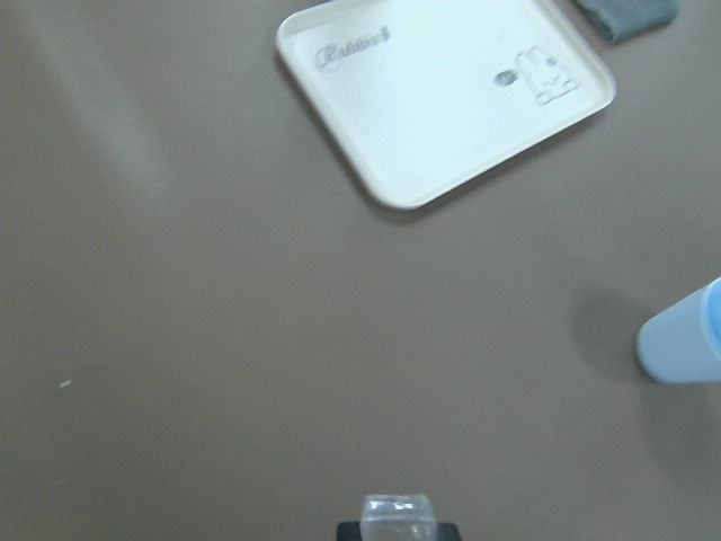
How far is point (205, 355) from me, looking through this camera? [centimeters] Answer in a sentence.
The camera sees point (205, 355) at a depth of 35.9 cm.
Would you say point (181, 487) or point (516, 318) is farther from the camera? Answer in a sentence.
Given point (181, 487) and point (516, 318), the farther one from the lens is point (516, 318).
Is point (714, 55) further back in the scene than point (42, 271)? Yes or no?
yes
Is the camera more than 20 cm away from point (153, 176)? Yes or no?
yes
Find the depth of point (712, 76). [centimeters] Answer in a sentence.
Measured from the camera, point (712, 76) is 55.2 cm away.
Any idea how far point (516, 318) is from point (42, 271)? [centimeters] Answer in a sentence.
As the crow flies, point (516, 318) to point (42, 271) is 34.7 cm.
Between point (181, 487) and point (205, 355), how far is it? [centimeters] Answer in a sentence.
The distance from point (205, 355) to point (181, 487) is 8.4 cm.
